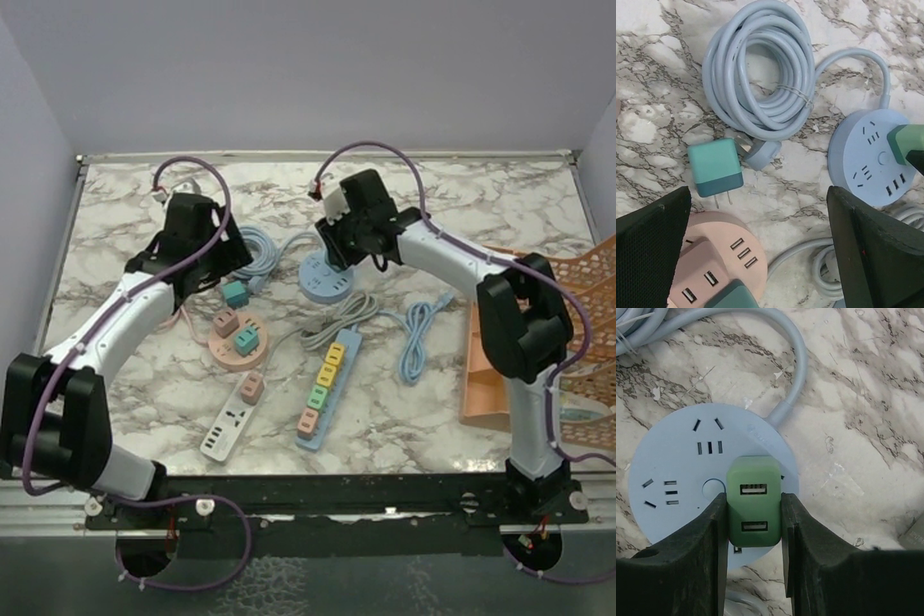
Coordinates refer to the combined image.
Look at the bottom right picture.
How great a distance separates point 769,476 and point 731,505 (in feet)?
0.07

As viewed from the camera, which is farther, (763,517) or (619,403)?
(619,403)

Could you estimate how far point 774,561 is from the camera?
208 mm

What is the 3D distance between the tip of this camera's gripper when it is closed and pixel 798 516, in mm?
48

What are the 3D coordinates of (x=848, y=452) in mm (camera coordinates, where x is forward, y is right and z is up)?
(196, 55, 7)

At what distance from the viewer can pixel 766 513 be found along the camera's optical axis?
130mm

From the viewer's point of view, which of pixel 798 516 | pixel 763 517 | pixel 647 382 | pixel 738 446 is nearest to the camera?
pixel 798 516

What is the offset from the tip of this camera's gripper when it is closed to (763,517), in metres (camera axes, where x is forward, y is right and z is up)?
(-0.020, 0.004, -0.007)

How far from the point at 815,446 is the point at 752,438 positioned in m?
0.05

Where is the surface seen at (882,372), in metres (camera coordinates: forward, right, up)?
(0.187, 0.076, 0.060)

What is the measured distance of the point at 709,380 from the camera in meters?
0.19

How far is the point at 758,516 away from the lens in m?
0.13

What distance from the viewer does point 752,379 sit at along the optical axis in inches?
7.36

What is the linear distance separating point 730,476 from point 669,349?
0.11 meters

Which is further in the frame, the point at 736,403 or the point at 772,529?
the point at 736,403

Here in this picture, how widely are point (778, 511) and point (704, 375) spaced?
0.11m

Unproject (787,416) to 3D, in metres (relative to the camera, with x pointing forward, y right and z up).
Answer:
(0.191, 0.012, 0.031)

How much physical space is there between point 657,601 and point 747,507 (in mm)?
80

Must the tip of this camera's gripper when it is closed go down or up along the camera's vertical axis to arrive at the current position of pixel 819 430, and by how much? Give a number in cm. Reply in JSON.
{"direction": "up", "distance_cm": 4.1}

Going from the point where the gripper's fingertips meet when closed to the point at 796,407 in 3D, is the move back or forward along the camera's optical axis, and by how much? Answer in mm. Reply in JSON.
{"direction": "forward", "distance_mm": 41}

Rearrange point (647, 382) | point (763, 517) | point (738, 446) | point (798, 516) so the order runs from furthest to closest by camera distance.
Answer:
1. point (647, 382)
2. point (738, 446)
3. point (763, 517)
4. point (798, 516)

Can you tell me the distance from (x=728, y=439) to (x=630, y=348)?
8.0 cm

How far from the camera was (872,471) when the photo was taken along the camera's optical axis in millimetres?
198

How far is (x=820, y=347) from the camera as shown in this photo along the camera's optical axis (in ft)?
0.60

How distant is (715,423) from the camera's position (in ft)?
0.54

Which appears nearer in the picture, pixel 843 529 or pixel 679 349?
pixel 679 349

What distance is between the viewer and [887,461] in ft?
0.65
